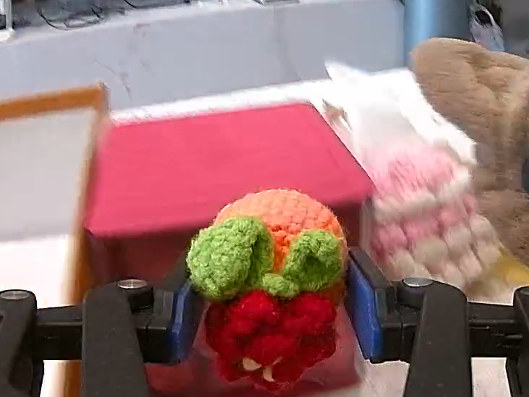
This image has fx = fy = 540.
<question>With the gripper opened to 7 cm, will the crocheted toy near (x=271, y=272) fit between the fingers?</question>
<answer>yes</answer>
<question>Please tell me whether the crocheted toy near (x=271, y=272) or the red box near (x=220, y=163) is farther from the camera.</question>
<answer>red box</answer>
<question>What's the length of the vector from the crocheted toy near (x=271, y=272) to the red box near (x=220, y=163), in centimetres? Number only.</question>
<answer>13.4</answer>
